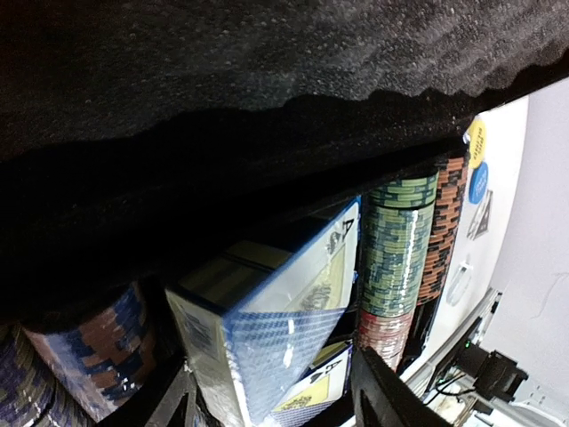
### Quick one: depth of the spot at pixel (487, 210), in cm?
32.5 centimeters

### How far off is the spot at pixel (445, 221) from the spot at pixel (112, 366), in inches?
6.9 inches

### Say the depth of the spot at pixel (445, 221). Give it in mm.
159 millimeters

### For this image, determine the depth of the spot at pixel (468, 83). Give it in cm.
12.3 centimeters

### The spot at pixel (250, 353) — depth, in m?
0.079 meters

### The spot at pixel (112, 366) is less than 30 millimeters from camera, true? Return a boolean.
false

